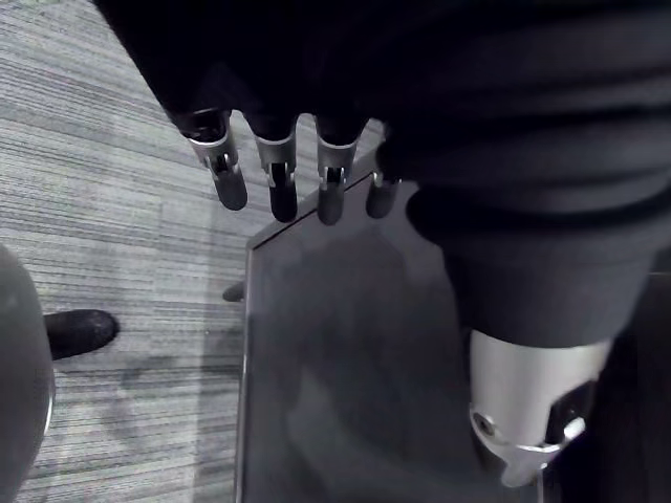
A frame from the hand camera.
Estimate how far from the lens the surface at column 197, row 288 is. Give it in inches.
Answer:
About 22.9 inches
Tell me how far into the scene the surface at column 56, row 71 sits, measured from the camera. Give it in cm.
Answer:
About 51.5 centimeters
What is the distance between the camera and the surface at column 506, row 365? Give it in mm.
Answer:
About 69 millimeters
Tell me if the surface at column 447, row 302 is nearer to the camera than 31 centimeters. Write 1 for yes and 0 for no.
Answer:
1
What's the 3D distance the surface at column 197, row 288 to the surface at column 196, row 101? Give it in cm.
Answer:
About 56.5 centimeters
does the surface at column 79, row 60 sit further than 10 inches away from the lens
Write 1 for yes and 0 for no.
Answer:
1
